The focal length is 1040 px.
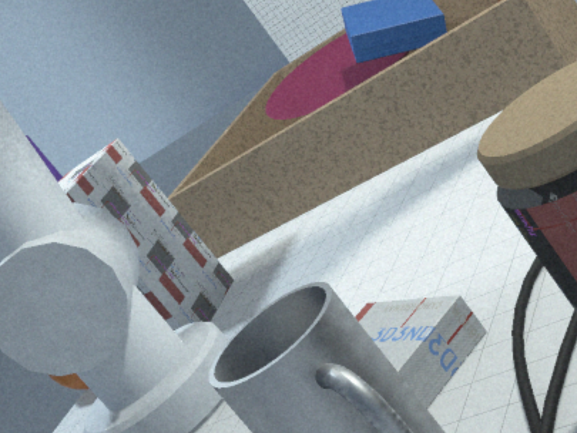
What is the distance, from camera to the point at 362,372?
42.6 cm

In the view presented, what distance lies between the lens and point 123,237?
72.1cm

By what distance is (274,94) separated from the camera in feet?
3.52

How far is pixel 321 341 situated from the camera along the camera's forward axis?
0.42 metres

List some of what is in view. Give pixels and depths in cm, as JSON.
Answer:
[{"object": "mug", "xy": [331, 426], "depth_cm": 42.0}]

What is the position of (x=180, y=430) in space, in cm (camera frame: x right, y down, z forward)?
(-7.0, 14.0, 67.5)

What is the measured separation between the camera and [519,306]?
524mm

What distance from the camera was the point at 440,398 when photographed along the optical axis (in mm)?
511

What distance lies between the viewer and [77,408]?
0.90 m

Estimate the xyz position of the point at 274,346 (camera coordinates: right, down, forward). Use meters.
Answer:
(-0.007, 0.060, 0.475)

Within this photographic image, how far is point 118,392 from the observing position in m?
0.69
